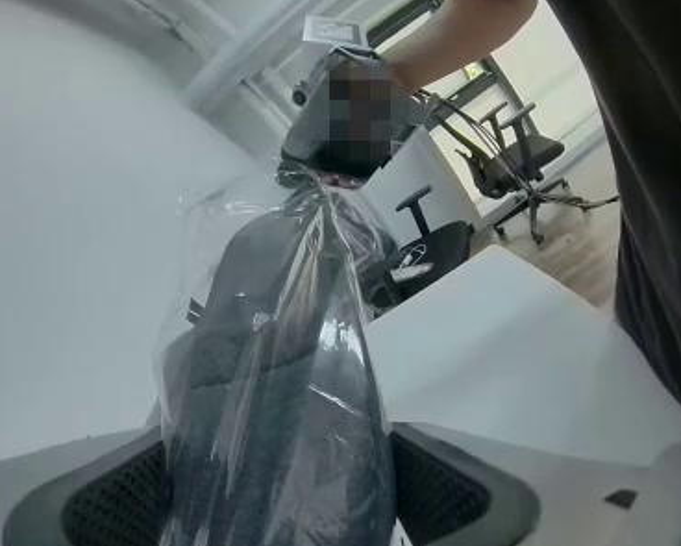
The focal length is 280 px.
What distance is the surface at (161, 245) from the camera at? In inches, please. A rough figure will do. 22 inches.
Out of the surface at (117, 398) and the surface at (178, 276), which one is the farther away? The surface at (178, 276).
Say whether the surface at (165, 230) sits closer to the lens than the surface at (520, 282) does. Yes or no? No.
Of the surface at (441, 215) and the surface at (56, 184), which lies nearer to the camera? The surface at (56, 184).
If I drew a straight line from the surface at (178, 276) to the surface at (56, 184), how long would it be? In inches, please. A rough figure will do. 13 inches.
